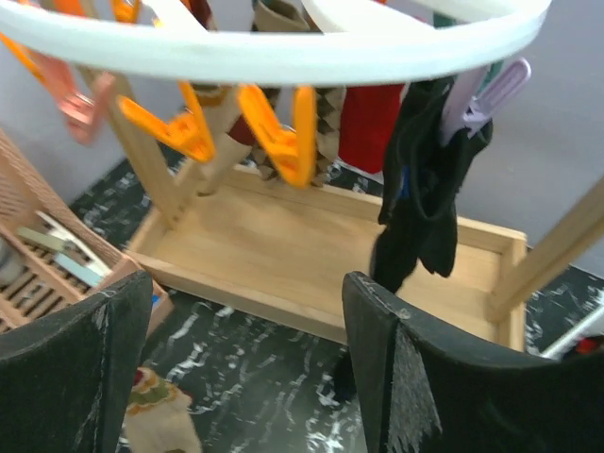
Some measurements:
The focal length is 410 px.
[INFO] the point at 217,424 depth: 51.9 centimeters
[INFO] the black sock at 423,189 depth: 29.7 centimeters
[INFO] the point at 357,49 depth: 15.1 centimeters
